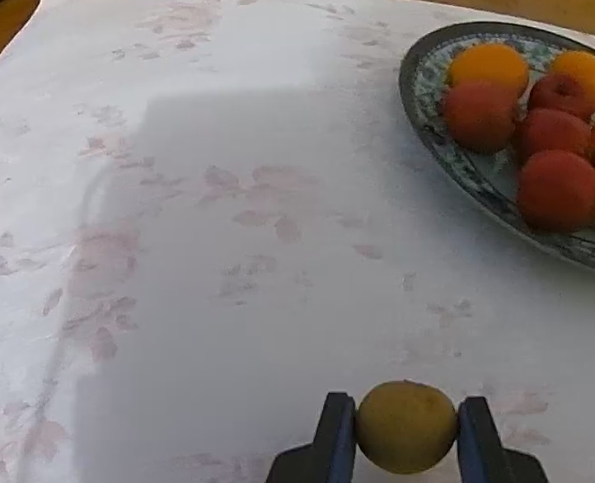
1. I want the one farther from the camera, pixel (377, 278) or pixel (442, 436).
pixel (377, 278)
2. What is the distance between the camera and pixel (309, 208) (cm)?
18.6 centimeters
3. By what amount is pixel (349, 178) deeper than pixel (9, 331) (cm)?
4.5 centimeters
